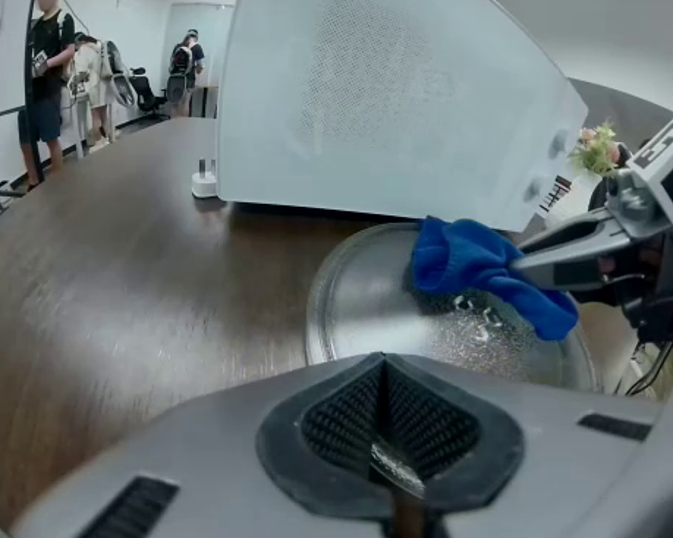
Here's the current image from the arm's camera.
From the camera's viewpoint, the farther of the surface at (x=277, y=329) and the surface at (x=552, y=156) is the surface at (x=552, y=156).
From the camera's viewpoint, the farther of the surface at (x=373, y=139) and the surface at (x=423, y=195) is the surface at (x=423, y=195).
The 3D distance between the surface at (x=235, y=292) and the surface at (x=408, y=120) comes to 19.4 centimeters.
